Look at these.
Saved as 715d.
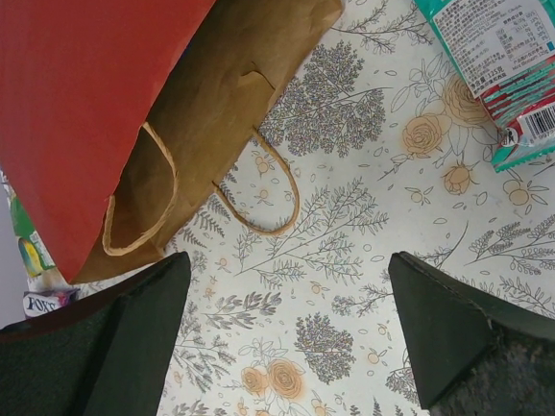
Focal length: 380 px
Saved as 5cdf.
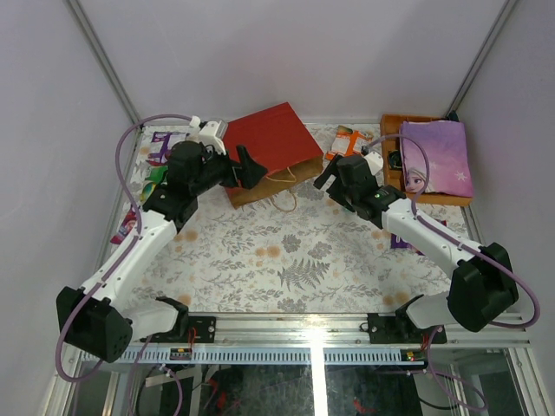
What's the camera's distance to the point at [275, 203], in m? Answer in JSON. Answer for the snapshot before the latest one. {"estimate_m": 0.339}
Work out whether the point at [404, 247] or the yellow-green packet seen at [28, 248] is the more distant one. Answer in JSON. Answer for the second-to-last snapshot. {"estimate": "yellow-green packet seen at [28, 248]"}
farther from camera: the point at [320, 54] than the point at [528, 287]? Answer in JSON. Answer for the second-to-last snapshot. {"estimate": true}
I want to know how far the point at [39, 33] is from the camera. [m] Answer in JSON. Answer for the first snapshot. {"estimate_m": 0.296}
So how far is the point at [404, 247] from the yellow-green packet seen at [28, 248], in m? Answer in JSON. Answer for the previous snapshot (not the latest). {"estimate_m": 0.563}
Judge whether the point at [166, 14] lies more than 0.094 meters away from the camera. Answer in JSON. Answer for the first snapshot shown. {"estimate": true}
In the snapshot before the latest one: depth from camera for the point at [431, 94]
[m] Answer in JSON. {"estimate_m": 0.255}
